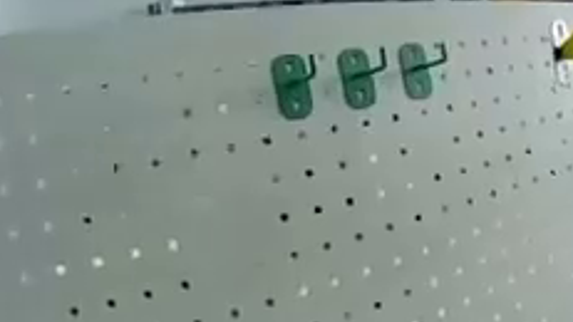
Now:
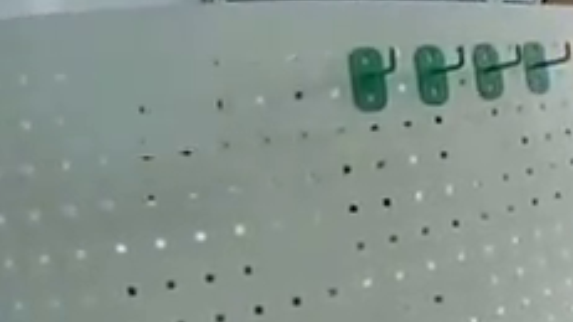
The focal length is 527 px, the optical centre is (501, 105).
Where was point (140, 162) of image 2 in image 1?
[74, 182]
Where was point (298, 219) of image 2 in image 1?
[232, 230]
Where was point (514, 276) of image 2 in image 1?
[455, 276]
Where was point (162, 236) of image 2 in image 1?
[100, 255]
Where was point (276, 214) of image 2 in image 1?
[209, 226]
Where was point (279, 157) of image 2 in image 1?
[208, 169]
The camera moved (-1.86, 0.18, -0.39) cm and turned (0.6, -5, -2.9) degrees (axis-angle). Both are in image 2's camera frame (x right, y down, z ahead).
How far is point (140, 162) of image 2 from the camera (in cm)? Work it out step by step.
Same point in image 1: (74, 182)
Lens distortion: too large to triangulate
Depth by eye ≈ 25.0 cm
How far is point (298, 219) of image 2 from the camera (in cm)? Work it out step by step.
Same point in image 1: (232, 230)
Lens distortion: too large to triangulate
Depth by eye ≈ 30.5 cm
